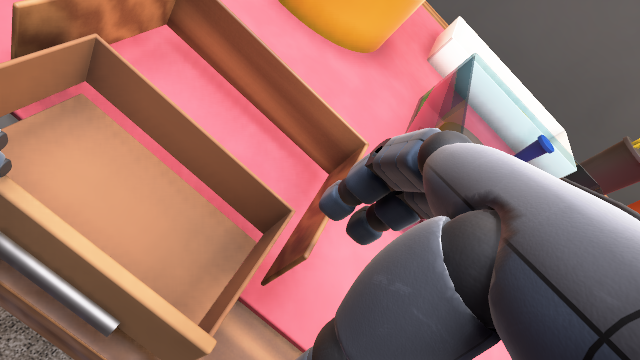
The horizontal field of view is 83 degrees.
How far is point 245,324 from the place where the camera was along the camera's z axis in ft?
0.92

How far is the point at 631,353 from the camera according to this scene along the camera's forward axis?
0.04m

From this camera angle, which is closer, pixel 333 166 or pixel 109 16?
pixel 109 16

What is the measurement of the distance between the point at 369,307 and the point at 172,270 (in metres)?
0.21

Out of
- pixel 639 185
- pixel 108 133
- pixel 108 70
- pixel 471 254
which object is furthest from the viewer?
pixel 639 185

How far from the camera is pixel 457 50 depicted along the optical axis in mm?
773

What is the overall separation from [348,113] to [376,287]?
1.455ft

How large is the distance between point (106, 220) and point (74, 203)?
2.2 cm

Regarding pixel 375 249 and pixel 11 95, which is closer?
pixel 11 95

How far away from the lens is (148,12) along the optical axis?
0.31m

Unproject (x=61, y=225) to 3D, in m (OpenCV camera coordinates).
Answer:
(-0.118, 0.021, 0.166)

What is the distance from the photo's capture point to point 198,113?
345mm

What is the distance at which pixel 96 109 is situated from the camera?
28.1 cm

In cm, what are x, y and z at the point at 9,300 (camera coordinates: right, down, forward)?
(-18.9, 7.3, 22.2)

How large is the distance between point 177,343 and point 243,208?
118 mm

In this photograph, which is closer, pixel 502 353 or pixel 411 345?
pixel 411 345

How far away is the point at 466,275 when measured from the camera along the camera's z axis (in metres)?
0.07

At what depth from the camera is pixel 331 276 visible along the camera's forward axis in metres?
0.34

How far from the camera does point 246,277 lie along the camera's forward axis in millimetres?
218

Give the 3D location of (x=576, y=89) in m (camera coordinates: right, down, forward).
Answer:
(1.115, -0.393, 1.583)

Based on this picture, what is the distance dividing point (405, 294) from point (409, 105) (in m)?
0.60

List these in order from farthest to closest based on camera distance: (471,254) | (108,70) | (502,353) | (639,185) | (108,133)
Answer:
(639,185) > (502,353) > (108,133) > (108,70) > (471,254)

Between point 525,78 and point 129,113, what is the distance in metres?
1.77
